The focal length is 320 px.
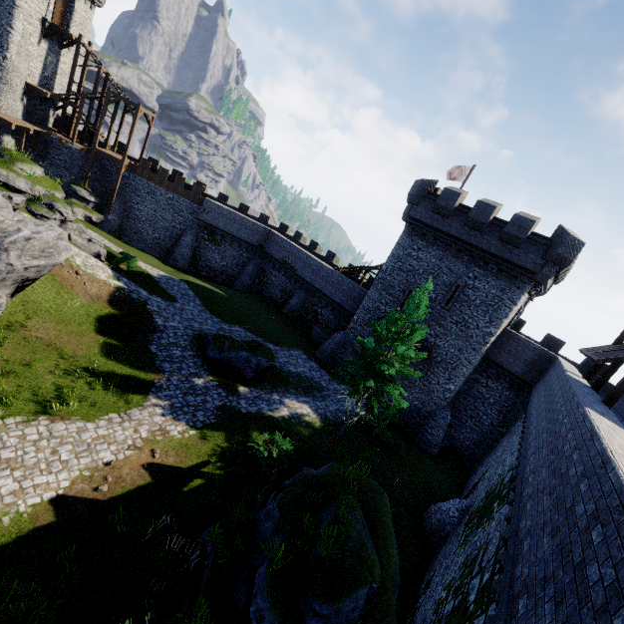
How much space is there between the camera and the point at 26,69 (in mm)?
30461

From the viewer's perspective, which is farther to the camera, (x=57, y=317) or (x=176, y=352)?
(x=176, y=352)

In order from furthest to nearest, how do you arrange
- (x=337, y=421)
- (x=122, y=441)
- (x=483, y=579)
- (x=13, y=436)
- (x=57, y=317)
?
(x=337, y=421) → (x=57, y=317) → (x=122, y=441) → (x=13, y=436) → (x=483, y=579)

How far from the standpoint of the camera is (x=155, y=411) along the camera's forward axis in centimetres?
1491

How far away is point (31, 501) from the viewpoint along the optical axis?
32.0 feet

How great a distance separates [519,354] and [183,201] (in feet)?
121

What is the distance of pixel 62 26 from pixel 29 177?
26.1 metres

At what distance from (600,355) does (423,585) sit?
11701 millimetres

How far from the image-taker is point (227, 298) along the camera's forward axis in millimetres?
31236

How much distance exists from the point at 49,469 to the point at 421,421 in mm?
21900

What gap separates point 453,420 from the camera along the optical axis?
1012 inches

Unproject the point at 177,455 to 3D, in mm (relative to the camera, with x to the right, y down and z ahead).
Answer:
(-5701, 6076, 13631)

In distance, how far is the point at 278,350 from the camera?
26249mm

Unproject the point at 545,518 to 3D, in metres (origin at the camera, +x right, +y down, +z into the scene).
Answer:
(4.17, 3.68, 5.67)

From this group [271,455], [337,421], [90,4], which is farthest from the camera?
[90,4]

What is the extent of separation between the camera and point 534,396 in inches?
708

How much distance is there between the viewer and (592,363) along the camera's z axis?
77.7ft

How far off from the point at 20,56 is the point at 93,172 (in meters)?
10.4

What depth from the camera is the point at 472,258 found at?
2246 centimetres

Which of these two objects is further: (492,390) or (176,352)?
(492,390)

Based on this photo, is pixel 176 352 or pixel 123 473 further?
pixel 176 352

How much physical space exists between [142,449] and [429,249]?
22.1m

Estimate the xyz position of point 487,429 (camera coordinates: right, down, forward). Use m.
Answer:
(13.41, 8.90, 24.25)
